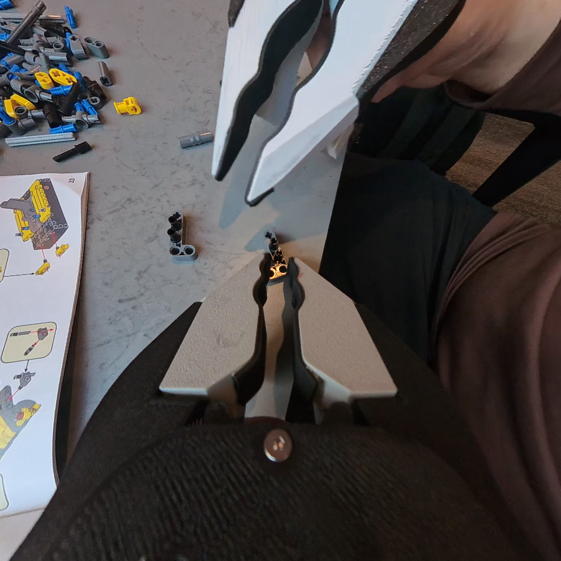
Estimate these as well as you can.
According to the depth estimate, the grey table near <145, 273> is 144mm from the camera.
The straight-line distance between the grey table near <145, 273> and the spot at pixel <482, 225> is 352mm.
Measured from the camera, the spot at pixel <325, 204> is 172mm away.
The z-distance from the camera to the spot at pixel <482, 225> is 277mm.
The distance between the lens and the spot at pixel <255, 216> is 163mm.
